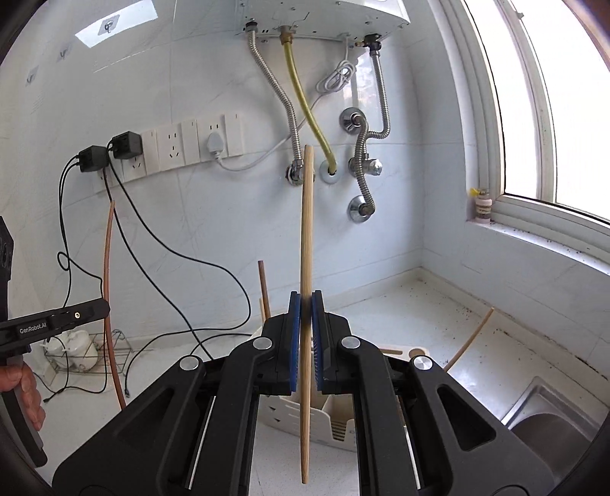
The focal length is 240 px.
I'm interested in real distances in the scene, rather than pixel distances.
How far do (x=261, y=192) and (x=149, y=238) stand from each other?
0.847 feet

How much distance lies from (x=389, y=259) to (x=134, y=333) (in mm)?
710

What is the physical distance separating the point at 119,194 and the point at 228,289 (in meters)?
0.322

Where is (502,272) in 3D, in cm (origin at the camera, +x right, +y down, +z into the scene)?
(44.2, 7.0, 37.5)

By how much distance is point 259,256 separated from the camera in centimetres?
49.8

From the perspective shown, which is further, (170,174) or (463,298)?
(463,298)

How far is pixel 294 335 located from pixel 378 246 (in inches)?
21.04

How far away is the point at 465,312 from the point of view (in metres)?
0.461

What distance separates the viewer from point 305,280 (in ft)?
0.410

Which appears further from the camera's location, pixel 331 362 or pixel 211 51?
pixel 211 51

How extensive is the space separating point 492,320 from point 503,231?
0.209 metres

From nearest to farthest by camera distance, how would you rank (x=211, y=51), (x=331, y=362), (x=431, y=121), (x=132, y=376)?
(x=331, y=362)
(x=211, y=51)
(x=132, y=376)
(x=431, y=121)

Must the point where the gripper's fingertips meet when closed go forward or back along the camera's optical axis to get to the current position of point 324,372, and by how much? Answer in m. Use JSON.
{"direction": "back", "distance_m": 0.060}

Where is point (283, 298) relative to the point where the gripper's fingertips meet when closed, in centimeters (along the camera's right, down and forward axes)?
(-4.7, 9.9, 41.5)

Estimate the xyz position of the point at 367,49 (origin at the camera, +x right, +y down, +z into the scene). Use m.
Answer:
(0.159, -0.474, 0.419)

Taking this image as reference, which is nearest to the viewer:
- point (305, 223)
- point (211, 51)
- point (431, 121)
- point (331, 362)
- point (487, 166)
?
point (331, 362)

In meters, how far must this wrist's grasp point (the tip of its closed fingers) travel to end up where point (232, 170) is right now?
0.359

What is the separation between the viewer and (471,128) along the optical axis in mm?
405

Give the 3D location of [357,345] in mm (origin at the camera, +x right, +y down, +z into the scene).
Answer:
(20, 37, 77)

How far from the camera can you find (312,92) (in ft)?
1.387

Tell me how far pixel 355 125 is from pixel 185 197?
38.6 cm

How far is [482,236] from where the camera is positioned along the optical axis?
1.393 feet

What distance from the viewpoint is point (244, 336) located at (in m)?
0.517

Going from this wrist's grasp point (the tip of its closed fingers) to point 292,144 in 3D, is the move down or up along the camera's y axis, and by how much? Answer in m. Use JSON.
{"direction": "up", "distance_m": 0.223}

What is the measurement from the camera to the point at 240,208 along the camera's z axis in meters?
0.458

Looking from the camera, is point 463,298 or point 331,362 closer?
point 331,362

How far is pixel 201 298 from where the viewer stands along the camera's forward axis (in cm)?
48.4
